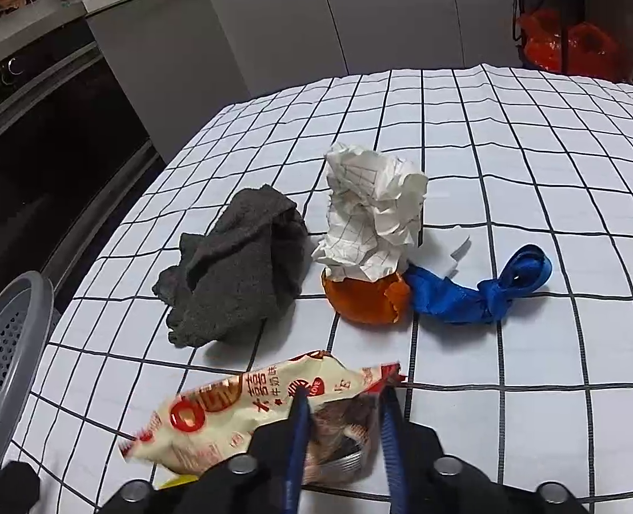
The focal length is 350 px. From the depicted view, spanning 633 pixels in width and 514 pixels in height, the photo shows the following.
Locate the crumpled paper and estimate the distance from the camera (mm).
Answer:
[376, 209], 144 mm

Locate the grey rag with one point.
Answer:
[239,283]

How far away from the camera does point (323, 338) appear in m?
0.161

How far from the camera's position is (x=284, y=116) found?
0.377m

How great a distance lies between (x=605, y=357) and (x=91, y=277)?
374 millimetres

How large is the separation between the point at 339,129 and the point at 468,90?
0.485 ft

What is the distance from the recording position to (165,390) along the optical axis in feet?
0.550

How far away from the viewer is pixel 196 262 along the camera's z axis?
16.1 cm

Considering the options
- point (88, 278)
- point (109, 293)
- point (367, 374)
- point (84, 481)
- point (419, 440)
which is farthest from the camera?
point (88, 278)

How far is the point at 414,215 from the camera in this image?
149 millimetres

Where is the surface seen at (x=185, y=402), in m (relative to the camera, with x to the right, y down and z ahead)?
(-0.054, 0.057, 0.126)

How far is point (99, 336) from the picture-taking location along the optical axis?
0.218m

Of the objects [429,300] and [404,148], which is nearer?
[429,300]

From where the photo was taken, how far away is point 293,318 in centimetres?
17.5

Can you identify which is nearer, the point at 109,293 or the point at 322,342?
the point at 322,342

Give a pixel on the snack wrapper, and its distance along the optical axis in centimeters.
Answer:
(250, 414), 12.5 centimeters

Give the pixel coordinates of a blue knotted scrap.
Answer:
[458, 304]

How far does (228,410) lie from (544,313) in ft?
0.472

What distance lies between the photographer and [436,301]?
0.434 ft

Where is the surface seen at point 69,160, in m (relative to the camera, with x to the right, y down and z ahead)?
(-0.470, -0.206, 0.533)

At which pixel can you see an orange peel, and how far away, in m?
[364, 300], 0.149 m

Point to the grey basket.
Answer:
[7, 363]

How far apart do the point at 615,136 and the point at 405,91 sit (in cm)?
22.0
